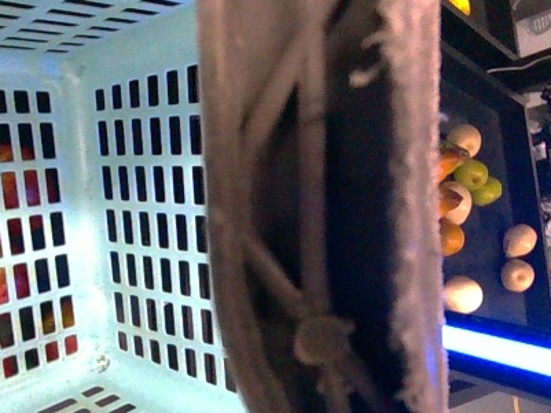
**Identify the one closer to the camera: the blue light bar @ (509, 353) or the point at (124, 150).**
The point at (124, 150).

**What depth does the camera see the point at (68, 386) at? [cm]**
33.1 cm.

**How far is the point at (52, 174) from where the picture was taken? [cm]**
32.2 cm.

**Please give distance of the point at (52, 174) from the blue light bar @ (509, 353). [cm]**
31.9 cm.

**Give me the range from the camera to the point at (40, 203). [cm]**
31.8 cm.

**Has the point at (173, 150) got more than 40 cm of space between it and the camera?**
No.

